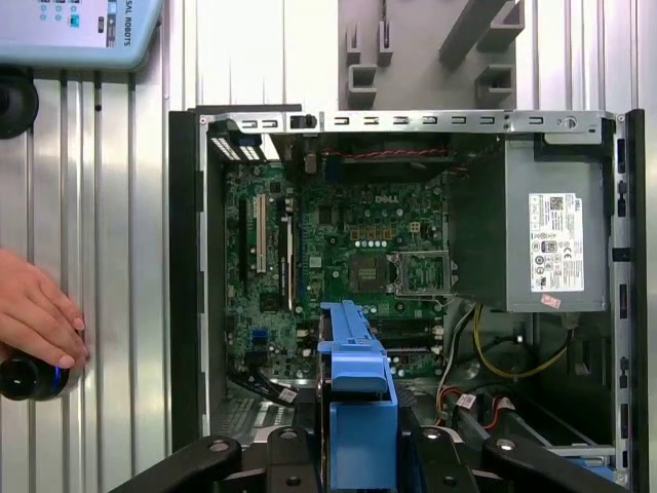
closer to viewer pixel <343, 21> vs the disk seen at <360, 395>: the disk seen at <360, 395>
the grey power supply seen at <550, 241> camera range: 320 millimeters
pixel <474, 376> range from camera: 463 millimeters
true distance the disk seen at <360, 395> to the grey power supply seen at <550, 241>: 259 millimeters
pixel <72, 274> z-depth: 477 millimeters
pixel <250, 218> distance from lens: 459 millimeters
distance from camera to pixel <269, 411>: 415 millimeters
